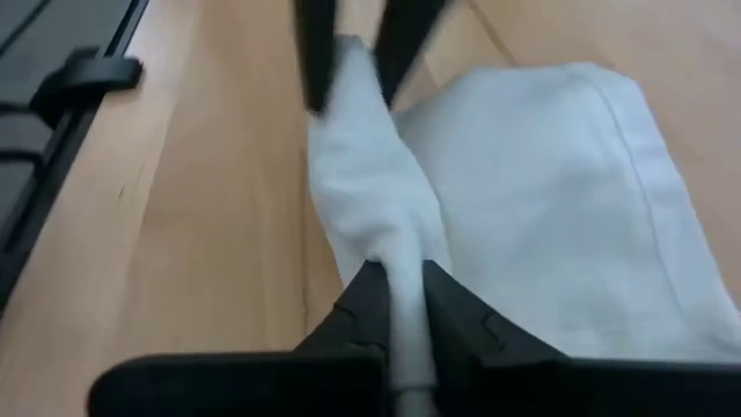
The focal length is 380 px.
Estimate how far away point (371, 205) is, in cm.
11.1
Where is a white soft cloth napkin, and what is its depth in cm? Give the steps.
Location: (513, 183)
Endpoints: (329, 236), (679, 176)
Apparent size = sqrt((679 - 329)^2 + (236 - 176)^2) = 355 px
Physical size ≈ 12.9 cm
Depth = focal length * physical size / apparent size = 380 * 12.9 / 355 = 13.8 cm
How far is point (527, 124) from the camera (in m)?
0.150
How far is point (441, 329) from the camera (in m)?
0.074
